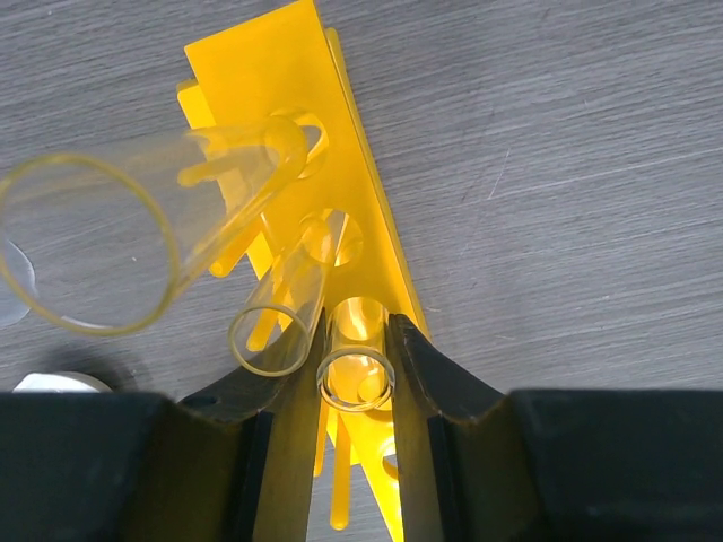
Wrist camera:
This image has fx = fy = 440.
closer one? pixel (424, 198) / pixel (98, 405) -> pixel (98, 405)
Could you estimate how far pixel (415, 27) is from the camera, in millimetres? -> 201 millimeters
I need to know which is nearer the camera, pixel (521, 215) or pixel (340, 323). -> pixel (340, 323)
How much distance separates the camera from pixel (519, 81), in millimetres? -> 209 millimeters
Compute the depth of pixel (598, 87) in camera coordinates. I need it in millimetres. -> 210 millimeters
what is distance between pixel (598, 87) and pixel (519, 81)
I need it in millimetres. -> 39 millimeters
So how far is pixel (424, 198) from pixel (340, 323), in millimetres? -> 116 millimeters
